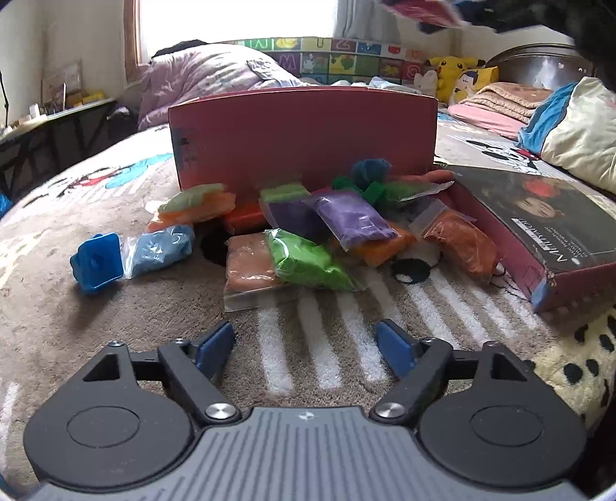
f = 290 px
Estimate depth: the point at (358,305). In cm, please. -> 16.1 centimeters.
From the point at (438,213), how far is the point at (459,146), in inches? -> 17.7 inches.
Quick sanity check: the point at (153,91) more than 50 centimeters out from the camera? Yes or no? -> Yes.
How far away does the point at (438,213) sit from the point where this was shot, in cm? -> 20.5 centimeters.
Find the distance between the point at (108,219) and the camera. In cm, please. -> 26.1 centimeters.
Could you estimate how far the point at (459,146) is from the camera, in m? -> 0.530 meters.
